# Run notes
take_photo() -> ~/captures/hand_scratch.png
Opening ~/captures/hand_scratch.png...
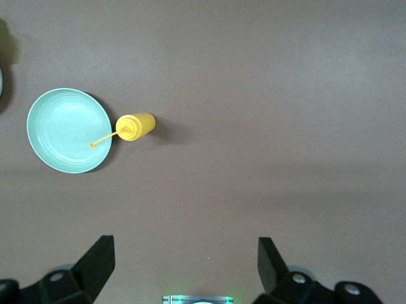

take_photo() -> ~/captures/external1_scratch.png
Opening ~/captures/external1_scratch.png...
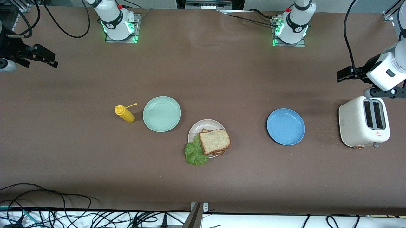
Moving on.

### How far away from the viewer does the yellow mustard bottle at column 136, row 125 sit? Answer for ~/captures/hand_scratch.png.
17.4 inches

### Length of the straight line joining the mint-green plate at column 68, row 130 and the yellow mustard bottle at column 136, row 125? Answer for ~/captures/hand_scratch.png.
9.7 inches

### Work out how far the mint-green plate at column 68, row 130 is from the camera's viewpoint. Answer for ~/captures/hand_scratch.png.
23.0 inches

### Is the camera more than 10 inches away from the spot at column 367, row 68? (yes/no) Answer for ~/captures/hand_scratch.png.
yes

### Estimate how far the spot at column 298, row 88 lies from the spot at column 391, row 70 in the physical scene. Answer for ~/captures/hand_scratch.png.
8.3 inches

